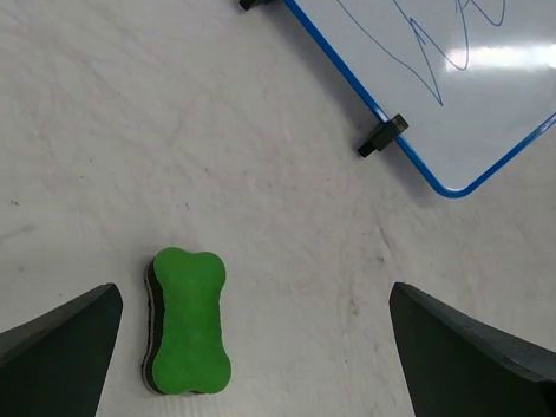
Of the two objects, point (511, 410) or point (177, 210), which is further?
point (177, 210)

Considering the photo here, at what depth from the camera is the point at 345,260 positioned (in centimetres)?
31.7

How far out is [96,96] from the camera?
26.2 cm

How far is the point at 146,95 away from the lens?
0.281 meters

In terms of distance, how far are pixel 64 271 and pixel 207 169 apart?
0.105 m

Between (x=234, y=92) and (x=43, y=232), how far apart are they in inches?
6.28

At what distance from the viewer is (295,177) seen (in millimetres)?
321

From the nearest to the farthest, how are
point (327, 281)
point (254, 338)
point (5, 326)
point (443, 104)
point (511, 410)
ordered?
point (511, 410) → point (5, 326) → point (254, 338) → point (327, 281) → point (443, 104)

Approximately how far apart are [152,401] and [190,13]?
25.3 cm

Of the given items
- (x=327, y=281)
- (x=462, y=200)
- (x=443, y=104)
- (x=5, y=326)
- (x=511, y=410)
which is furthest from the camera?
(x=462, y=200)

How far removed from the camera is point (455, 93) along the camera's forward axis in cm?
37.0

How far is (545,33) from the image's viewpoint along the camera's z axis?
0.375 metres

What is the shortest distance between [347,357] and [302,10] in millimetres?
255

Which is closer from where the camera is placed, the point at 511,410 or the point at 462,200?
the point at 511,410

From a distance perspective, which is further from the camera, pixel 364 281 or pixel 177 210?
pixel 364 281

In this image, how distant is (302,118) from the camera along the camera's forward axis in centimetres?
34.7

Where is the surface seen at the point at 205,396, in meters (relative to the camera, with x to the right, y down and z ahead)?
(-0.037, 0.096, 0.229)

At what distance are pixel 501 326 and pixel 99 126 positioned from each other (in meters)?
0.343

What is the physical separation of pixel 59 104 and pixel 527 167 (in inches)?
18.57

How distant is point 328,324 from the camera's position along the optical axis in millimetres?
289

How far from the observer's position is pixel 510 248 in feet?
1.431

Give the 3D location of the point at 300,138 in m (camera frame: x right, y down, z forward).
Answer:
(0.016, -0.050, 0.338)

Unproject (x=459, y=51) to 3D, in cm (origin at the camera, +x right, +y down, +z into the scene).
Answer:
(14.0, -12.1, 37.0)
